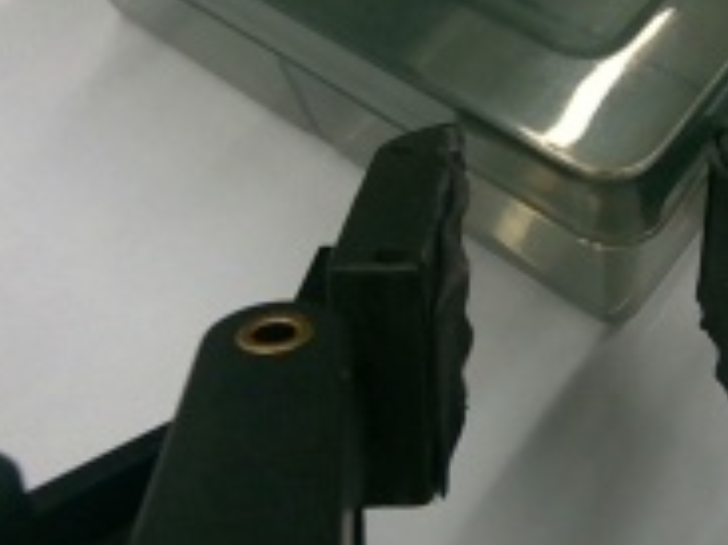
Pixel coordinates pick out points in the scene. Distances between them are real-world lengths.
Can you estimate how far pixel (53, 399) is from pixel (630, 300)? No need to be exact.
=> Roughly 9cm.
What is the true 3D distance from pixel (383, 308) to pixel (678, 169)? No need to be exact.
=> It's about 4cm.
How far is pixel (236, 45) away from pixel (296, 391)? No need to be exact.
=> Roughly 9cm in a straight line.
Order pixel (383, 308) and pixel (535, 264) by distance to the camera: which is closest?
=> Pretty sure it's pixel (383, 308).
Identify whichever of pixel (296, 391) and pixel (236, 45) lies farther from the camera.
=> That would be pixel (236, 45).
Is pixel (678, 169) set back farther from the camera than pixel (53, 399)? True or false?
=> False
